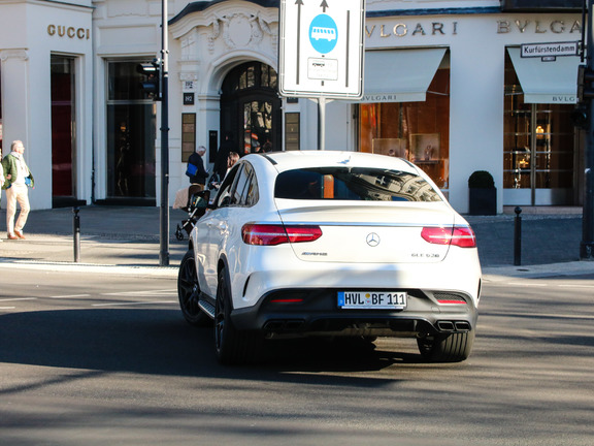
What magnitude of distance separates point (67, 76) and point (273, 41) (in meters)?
5.93

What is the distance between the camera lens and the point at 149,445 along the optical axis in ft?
17.5

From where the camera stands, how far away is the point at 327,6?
14.3 meters

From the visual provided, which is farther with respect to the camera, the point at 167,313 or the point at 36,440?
the point at 167,313

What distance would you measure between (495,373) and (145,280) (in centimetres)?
736

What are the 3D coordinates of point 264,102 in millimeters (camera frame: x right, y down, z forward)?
(-859, -3175, 26451)

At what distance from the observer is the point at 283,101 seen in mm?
25671

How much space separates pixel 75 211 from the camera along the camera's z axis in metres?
15.7

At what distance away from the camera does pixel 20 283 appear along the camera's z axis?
13344 mm

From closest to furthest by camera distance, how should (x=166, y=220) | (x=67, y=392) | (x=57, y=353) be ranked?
(x=67, y=392) < (x=57, y=353) < (x=166, y=220)

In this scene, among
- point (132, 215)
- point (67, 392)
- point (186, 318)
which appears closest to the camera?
point (67, 392)

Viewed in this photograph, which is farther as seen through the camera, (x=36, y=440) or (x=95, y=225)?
(x=95, y=225)

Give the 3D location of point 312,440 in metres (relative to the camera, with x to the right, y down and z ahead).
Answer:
(0.09, 1.18, 5.46)

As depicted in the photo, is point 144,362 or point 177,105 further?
point 177,105

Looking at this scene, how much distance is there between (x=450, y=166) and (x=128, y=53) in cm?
928

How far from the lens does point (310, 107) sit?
82.4ft

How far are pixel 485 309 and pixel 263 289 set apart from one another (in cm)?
474

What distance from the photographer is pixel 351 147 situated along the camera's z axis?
25.1 meters

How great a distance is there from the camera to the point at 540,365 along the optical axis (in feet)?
25.5

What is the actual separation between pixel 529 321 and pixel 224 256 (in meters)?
3.88

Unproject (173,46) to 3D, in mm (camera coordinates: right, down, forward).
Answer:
(-3309, -4721, 26868)

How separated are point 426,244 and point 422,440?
191cm

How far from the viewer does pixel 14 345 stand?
8487 millimetres
